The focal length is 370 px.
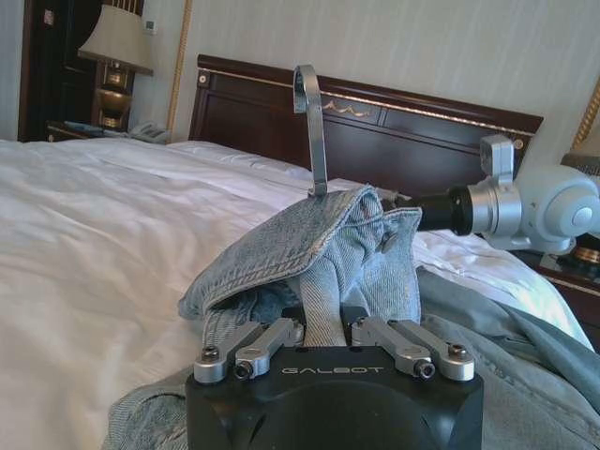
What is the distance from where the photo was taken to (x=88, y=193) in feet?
2.571

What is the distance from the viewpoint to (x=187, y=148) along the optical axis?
1.937 meters

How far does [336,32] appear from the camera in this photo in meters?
2.051

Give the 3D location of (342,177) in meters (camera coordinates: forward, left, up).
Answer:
(2.121, -0.237, 0.296)

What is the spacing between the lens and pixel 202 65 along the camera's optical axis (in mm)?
2287

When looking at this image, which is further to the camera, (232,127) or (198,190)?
(232,127)

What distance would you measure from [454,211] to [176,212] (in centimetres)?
57.1

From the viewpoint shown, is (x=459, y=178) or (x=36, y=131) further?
(x=36, y=131)

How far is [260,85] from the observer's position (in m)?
2.200

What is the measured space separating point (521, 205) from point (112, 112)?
2.570 metres

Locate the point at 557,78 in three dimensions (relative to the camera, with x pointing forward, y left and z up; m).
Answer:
(1.709, -1.193, 0.704)

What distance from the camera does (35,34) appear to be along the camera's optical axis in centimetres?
289.8

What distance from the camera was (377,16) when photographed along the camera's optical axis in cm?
196.3

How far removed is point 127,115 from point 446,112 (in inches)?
80.68

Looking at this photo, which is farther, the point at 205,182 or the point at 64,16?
the point at 64,16

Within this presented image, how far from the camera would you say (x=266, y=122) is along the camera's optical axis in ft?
7.303

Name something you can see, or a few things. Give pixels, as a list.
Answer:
- metal hook (313,127)

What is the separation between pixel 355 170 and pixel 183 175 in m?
1.119
